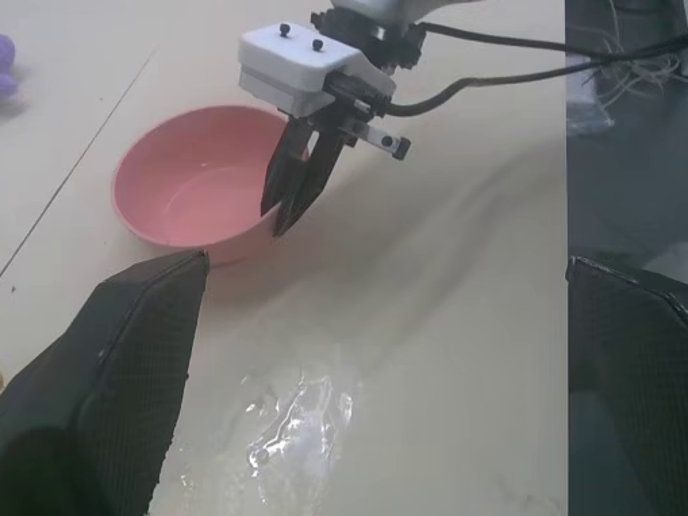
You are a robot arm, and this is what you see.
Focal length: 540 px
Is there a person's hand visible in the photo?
No, no person's hand can be seen.

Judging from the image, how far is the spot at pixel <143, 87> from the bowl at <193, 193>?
~0.164 m

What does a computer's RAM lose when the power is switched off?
The data stored in it

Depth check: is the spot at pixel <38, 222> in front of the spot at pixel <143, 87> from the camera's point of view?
yes

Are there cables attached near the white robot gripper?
Yes, dark cables.

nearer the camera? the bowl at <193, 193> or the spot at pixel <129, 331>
the spot at pixel <129, 331>

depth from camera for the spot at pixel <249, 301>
~0.347 m

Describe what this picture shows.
A white and black robot gripper holds the rim of a pink bowl on a pale tabletop, with a wet, shiny patch nearby and dark gripper fingers at the edges of the view.

